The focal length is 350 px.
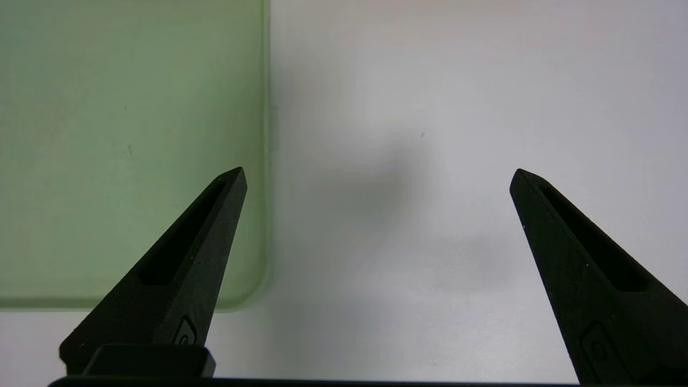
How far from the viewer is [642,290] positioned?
73mm

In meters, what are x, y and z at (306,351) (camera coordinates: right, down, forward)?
(-0.027, 0.106, 0.237)

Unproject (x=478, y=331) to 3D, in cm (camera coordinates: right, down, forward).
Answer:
(8.6, 8.9, 22.8)

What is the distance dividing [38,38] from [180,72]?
120 mm

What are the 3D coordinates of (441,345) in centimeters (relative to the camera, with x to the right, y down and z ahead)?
(6.3, 9.9, 22.9)

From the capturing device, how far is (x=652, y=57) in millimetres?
230

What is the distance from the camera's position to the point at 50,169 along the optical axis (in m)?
0.260

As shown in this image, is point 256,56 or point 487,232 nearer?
point 487,232

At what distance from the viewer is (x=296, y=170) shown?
9.68 inches

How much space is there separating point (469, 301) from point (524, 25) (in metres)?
0.192

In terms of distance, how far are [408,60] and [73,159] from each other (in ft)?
0.846

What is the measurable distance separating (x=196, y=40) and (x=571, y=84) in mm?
267

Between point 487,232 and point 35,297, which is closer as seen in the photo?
point 487,232

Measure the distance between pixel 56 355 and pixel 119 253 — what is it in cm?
8.8

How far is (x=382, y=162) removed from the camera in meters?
0.241

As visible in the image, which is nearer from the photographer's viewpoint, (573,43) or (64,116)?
(573,43)

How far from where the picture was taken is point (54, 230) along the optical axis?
256 millimetres

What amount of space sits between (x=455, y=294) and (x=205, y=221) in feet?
0.610

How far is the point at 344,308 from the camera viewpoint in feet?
0.776

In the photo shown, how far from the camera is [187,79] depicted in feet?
0.838

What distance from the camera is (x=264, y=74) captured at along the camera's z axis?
250 millimetres
